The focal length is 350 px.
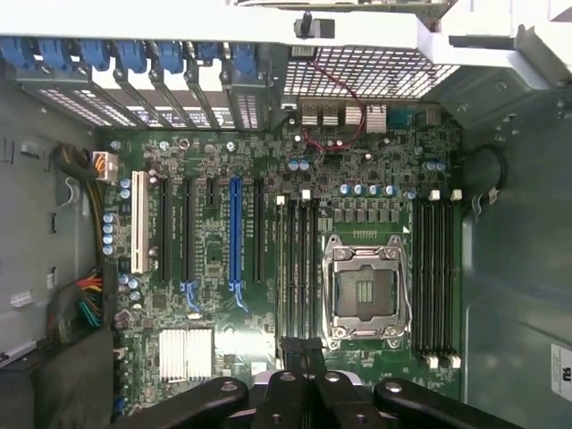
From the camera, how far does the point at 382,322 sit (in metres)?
0.317

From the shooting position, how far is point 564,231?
0.695ft

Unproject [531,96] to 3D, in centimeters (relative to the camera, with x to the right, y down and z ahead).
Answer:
(14.4, -7.2, 20.3)

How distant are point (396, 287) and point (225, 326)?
0.518 feet

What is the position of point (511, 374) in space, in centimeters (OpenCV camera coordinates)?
(17.0, 11.7, 26.1)

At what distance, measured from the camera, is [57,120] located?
0.827ft

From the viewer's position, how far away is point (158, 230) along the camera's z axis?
0.312 meters

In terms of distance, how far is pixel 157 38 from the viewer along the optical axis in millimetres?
164

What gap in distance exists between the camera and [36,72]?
0.200 m

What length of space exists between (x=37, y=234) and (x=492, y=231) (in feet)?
1.121

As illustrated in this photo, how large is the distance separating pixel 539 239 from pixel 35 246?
337mm

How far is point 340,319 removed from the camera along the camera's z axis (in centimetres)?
31.5

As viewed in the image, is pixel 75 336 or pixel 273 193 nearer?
pixel 75 336

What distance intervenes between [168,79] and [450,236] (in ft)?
0.883

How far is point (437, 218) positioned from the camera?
0.323m

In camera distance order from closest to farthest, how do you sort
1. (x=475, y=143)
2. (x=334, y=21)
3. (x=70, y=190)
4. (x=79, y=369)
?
(x=334, y=21), (x=79, y=369), (x=70, y=190), (x=475, y=143)

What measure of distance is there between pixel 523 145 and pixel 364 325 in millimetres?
191

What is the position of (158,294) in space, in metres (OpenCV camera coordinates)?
(-0.112, 0.067, 0.312)

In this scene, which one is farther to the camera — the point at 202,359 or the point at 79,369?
the point at 202,359

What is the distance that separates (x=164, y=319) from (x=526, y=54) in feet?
1.059

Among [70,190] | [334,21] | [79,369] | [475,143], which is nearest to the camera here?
[334,21]

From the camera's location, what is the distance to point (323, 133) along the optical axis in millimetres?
320
